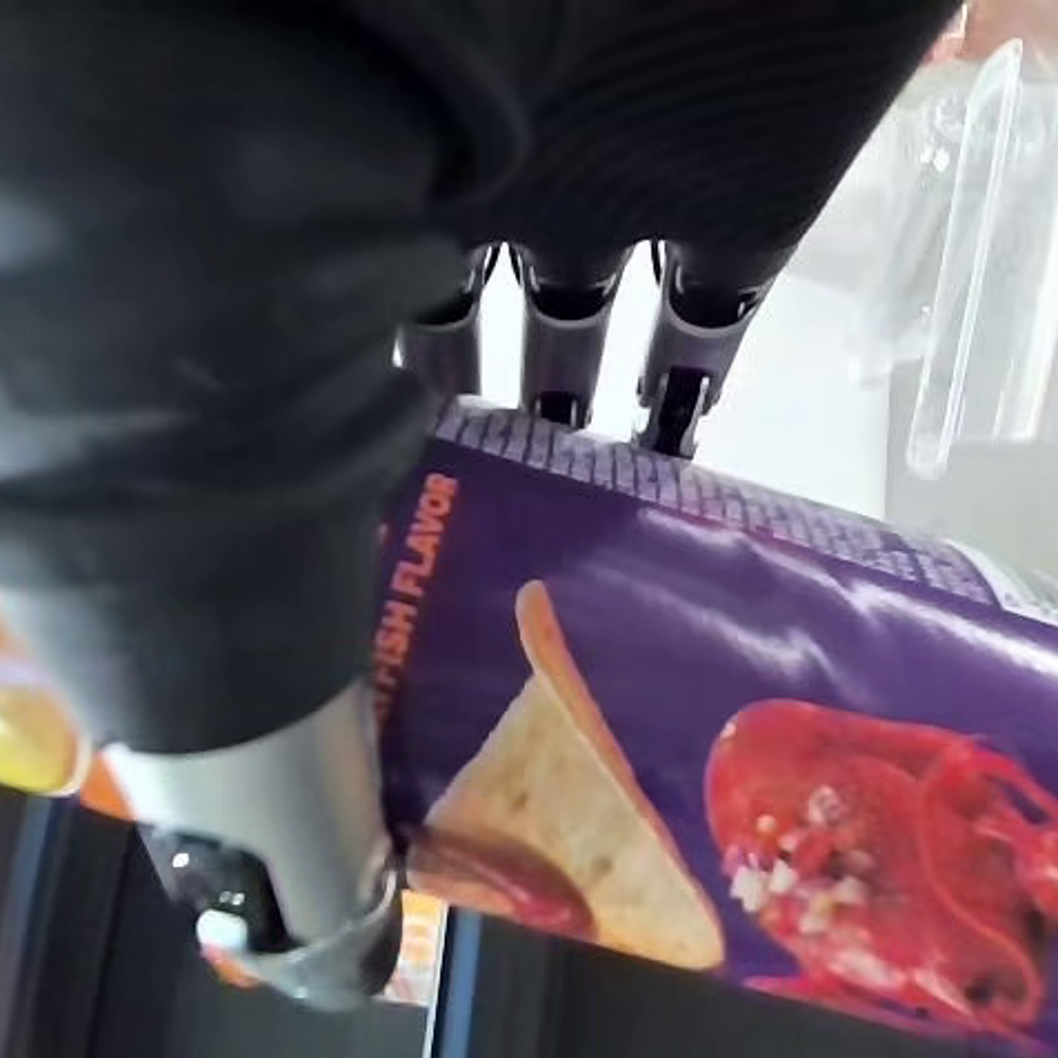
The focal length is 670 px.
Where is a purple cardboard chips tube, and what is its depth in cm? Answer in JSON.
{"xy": [787, 745], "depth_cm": 9.0}
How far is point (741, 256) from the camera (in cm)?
8.9
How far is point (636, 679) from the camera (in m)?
0.090
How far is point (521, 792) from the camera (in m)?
0.090
